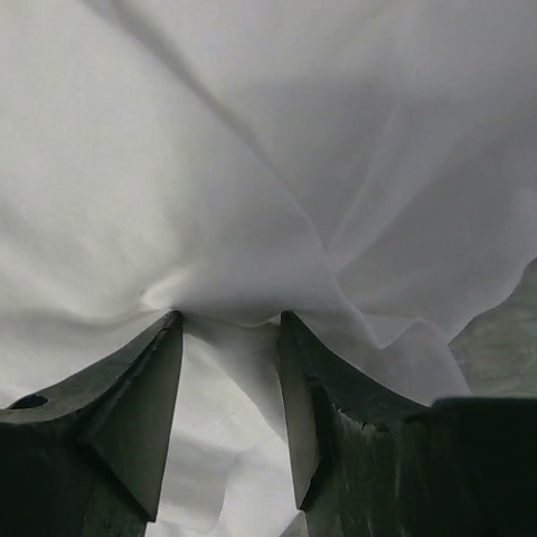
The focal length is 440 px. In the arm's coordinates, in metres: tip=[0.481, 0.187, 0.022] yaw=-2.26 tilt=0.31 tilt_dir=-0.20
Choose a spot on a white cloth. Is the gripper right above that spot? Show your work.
White cloth: at (100, 165)
Spot straight below the gripper: (229, 321)
Gap right in the picture ~ -0.036 m
Gap up in the picture ~ 0.053 m
Picture right, in the arm's axes = (cos(yaw), sin(yaw)) = (cos(-2.26), sin(-2.26)) = (-0.636, -0.772)
Picture up, in the arm's axes = (-sin(yaw), cos(yaw)) = (0.772, -0.636)
Move = gap right * picture right + gap up * picture up = -0.036 * (-0.636, -0.772) + 0.053 * (0.772, -0.636) = (0.064, -0.006) m
New position = tip + move = (0.481, 0.187) + (0.064, -0.006) = (0.545, 0.181) m
Distance to move = sqrt(0.064**2 + (-0.006)**2) = 0.064 m
Lined up (within 0.02 m)? 0.064 >= 0.02, so no
